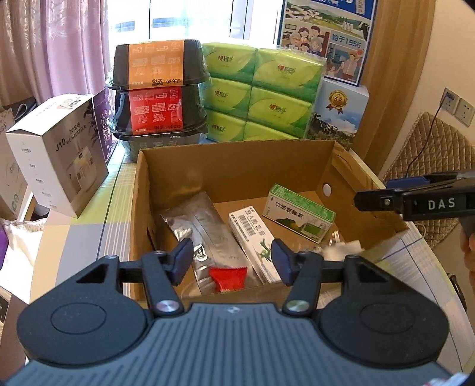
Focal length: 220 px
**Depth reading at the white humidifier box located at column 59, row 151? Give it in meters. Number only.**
0.262

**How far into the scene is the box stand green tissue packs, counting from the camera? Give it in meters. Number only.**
0.424

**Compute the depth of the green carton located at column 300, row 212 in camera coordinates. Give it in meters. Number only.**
0.344

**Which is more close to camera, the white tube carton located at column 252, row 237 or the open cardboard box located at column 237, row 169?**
white tube carton

